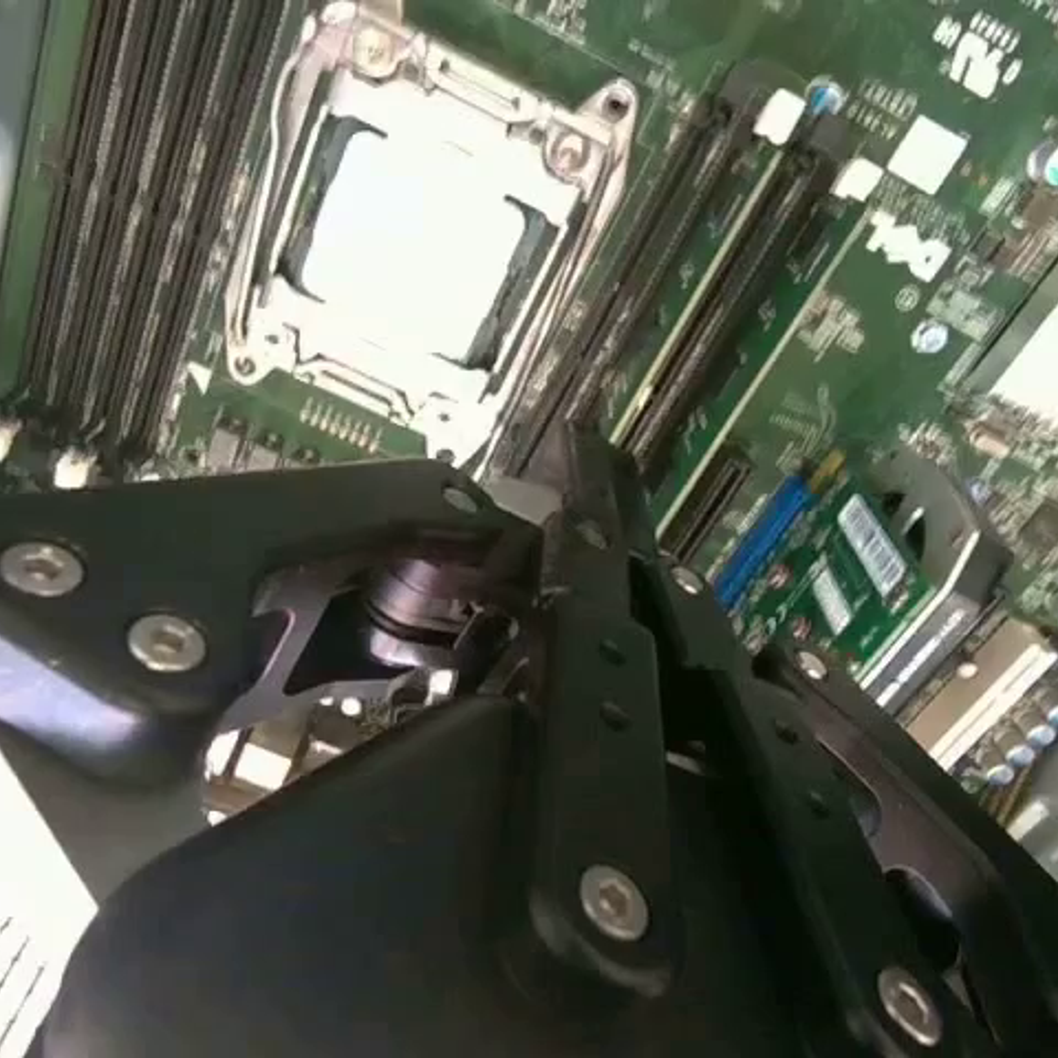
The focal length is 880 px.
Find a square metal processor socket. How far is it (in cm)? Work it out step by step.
Position in the image: (428, 221)
Edges: (373, 410), (472, 60)
Size in the image = √((472 − 373)² + (410 − 60)²) = 364 px
Real size ≈ 8.4 cm
Distance from the camera = focal length × real size ÷ size in the image = 880 × 8.4 ÷ 364 = 20.3 cm
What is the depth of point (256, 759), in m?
0.253
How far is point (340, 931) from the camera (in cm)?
6.1
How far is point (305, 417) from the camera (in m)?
0.230
